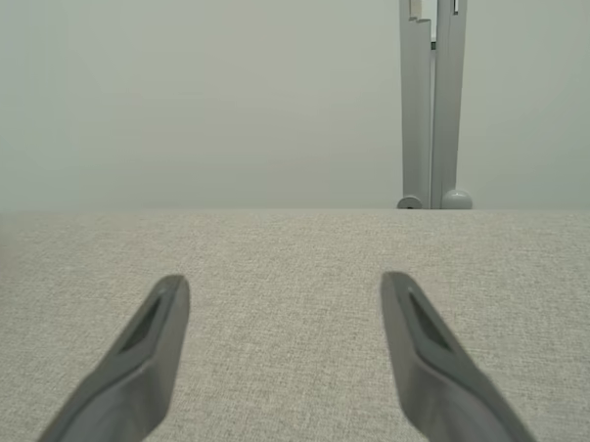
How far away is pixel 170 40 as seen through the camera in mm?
656

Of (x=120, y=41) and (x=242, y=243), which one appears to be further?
(x=120, y=41)

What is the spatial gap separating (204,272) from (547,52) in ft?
1.586

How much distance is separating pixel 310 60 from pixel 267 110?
0.089 meters

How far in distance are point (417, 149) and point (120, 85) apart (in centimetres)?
43.1

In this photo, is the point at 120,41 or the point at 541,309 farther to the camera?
the point at 120,41

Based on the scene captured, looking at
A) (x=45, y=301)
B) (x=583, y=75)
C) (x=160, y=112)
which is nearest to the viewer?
(x=45, y=301)

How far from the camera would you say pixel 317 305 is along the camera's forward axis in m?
0.286

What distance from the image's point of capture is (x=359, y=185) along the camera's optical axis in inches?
27.42

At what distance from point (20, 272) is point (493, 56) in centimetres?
55.4

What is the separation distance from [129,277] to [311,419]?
0.183 m

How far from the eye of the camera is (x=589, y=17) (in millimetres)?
547

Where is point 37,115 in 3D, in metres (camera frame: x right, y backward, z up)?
(-0.413, -0.753, 0.169)

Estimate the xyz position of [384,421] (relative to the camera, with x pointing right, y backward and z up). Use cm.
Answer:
(3.9, -20.9, -8.9)

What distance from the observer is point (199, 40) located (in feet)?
2.126

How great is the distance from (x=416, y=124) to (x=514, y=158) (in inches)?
5.15

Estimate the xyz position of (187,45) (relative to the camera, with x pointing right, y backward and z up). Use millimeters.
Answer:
(-146, -654, 237)

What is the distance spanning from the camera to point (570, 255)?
0.989 feet

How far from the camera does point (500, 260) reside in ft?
1.006

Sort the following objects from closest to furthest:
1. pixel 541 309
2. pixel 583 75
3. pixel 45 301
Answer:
pixel 541 309
pixel 45 301
pixel 583 75

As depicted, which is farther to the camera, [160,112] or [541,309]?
[160,112]

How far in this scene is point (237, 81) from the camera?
663 mm

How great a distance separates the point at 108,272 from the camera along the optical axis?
0.347 metres
